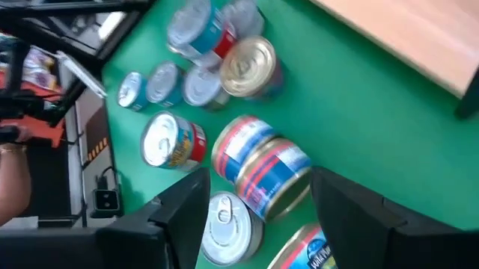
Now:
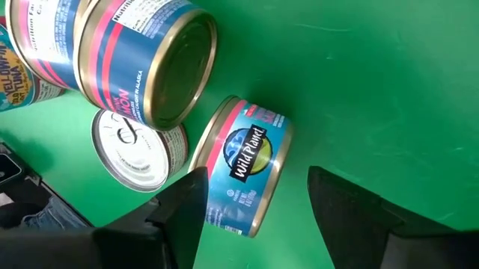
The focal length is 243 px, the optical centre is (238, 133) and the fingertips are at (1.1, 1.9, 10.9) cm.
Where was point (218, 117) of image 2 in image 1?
[305, 229]
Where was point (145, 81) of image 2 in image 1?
[276, 192]
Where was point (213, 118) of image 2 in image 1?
[302, 228]
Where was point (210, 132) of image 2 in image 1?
[298, 236]
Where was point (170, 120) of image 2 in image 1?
[270, 218]
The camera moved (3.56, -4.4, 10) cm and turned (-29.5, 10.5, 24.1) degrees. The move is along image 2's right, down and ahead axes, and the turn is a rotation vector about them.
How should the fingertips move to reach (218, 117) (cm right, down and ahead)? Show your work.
Same point in image 1: (305, 229)
Lens distortion: small
With the camera's turn undone = (305, 229) rotated by (29.5, -10.5, -24.1) degrees = (263, 77)
Shift in x = 263 - 218 = 45 px
Pixels from centre = 263 - 238 = 25 px
Depth = (focal length * move right - pixels from centre * move ahead) / shift = (243 * 3.56 - 25 * 10) / 45 = (865.08 - 250) / 45 = 615.08 / 45 = 13.7 cm
Right of the camera = (x - centre x) * depth / focal length = (218 - 238) * 13.7 / 243 = -1.1 cm
Down from the camera = (y - centre y) * depth / focal length = (117 - 133) * 13.7 / 243 = -0.9 cm
From the fingertips = (right, down, depth) - fingertips = (-1.1, -0.9, 13.7) - (1.1, 1.9, 10.9) = (-2.2, -2.8, 2.8) cm
Between the fingers? no
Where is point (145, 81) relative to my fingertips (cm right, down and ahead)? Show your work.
Same point in image 1: (276, 192)
Lens distortion: small
With the camera's turn undone = (276, 192) rotated by (29.5, -10.5, -24.1) degrees = (226, 56)
Shift in x = 226 - 145 = 81 px
Pixels from centre = 226 - 238 = -12 px
Depth = (focal length * move right - pixels from centre * move ahead) / shift = (243 * 3.56 - (-12) * 10) / 81 = (865.08 - (-120)) / 81 = 985.08 / 81 = 12.2 cm
Right of the camera = (x - centre x) * depth / focal length = (145 - 238) * 12.2 / 243 = -4.7 cm
Down from the camera = (y - centre y) * depth / focal length = (81 - 133) * 12.2 / 243 = -2.6 cm
From the fingertips = (right, down, depth) - fingertips = (-4.7, -2.6, 12.2) - (1.1, 1.9, 10.9) = (-5.8, -4.5, 1.3) cm
Between the fingers? no
